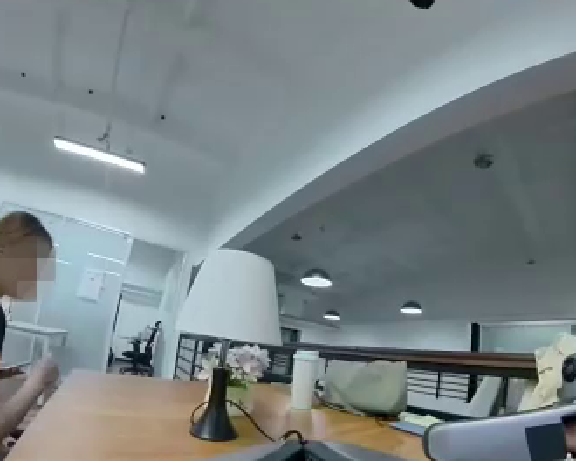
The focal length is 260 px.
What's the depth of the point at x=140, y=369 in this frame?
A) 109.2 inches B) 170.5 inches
B)
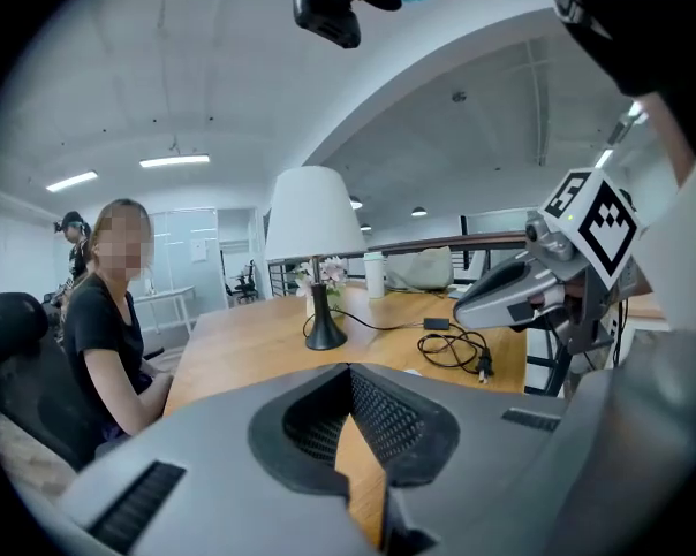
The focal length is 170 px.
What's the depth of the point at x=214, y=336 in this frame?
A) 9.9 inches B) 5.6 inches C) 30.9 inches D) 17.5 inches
D)
